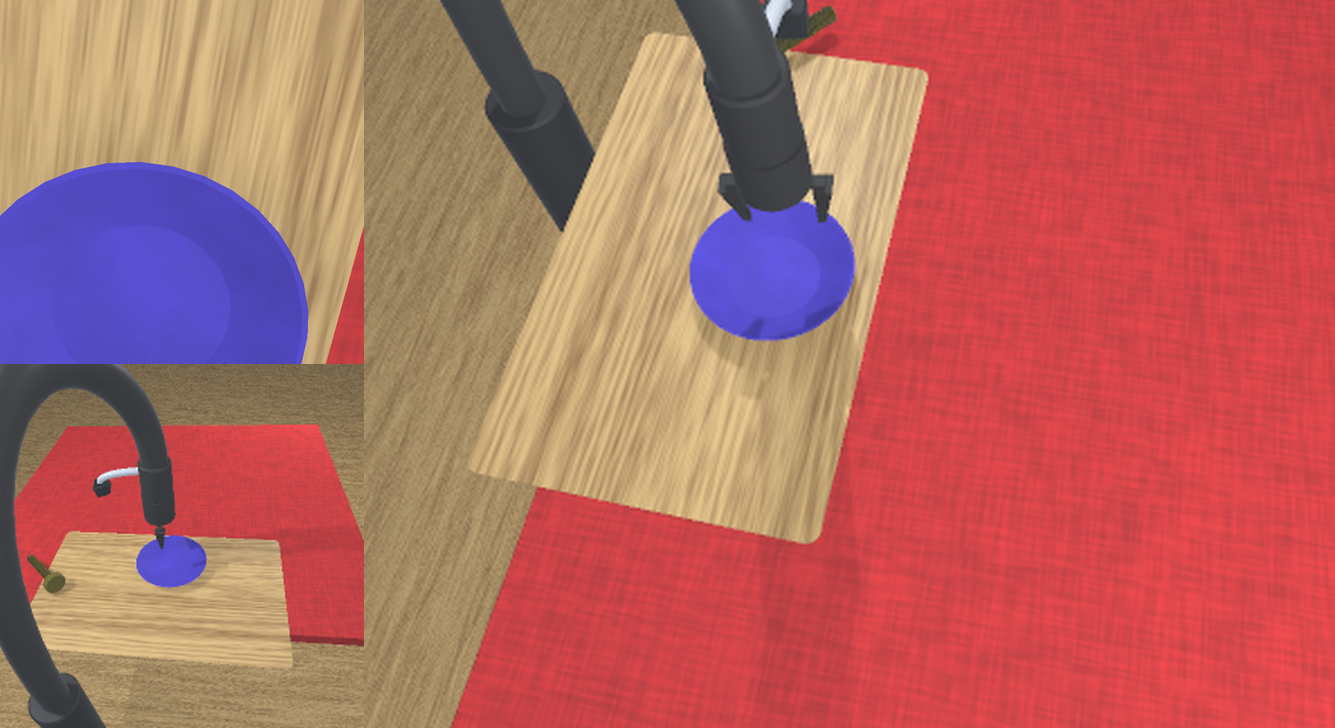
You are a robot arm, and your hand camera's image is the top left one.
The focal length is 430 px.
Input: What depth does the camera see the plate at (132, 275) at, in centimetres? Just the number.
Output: 22
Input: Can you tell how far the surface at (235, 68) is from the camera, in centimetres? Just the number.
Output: 20
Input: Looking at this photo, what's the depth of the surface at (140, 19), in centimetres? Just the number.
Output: 20
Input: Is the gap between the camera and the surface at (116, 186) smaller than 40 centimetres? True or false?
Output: true
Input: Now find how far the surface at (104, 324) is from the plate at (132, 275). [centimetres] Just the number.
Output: 3
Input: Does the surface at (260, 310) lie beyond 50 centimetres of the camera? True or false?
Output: false
